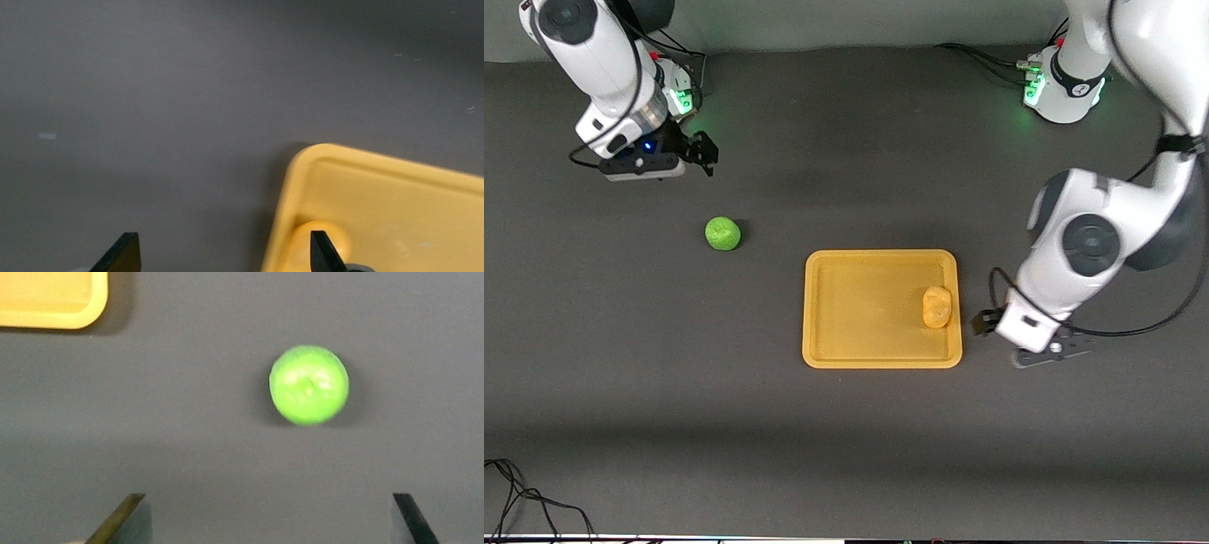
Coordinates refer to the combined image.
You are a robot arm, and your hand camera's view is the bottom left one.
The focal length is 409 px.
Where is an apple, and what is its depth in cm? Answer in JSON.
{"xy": [309, 385], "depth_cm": 35.3}
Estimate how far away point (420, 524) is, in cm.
12.4
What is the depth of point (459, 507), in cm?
43.4
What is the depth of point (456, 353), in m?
0.411
